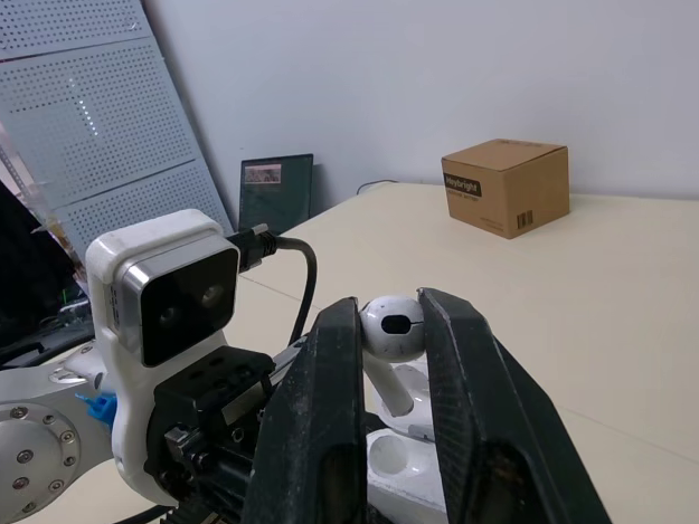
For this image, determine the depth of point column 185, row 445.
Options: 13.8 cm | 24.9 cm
13.8 cm
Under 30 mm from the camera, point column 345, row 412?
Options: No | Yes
No
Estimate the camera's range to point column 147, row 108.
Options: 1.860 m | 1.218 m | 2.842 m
1.218 m
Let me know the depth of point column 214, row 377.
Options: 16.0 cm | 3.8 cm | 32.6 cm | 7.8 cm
16.0 cm
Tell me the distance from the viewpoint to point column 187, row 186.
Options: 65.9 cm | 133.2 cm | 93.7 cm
133.2 cm
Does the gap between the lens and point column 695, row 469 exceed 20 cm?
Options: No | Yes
Yes
